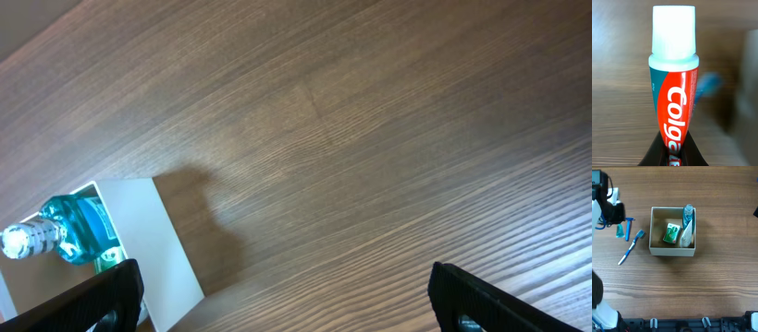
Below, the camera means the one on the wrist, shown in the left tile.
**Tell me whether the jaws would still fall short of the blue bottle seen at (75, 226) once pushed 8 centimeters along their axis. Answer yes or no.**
yes

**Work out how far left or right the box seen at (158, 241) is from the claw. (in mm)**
left by 171 millimeters

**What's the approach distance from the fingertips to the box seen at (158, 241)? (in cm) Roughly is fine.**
23 centimeters

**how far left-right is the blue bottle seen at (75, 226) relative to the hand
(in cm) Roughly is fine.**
left by 22 centimeters

